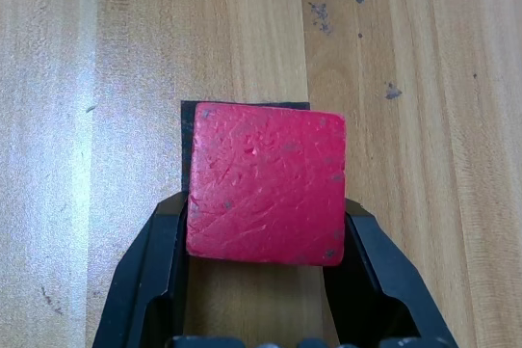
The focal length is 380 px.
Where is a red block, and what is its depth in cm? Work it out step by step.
Location: (267, 181)
Opposite edges: (261, 262), (264, 104)
Size in pixels = sqrt((264 - 261)^2 + (262 - 104)^2) = 158 px
Real size ≈ 4.2 cm
Distance = focal length * real size / size in pixels = 380 * 4.2 / 158 = 10.1 cm
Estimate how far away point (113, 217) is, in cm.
12.8
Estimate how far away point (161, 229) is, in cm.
9.4
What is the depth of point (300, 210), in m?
0.098
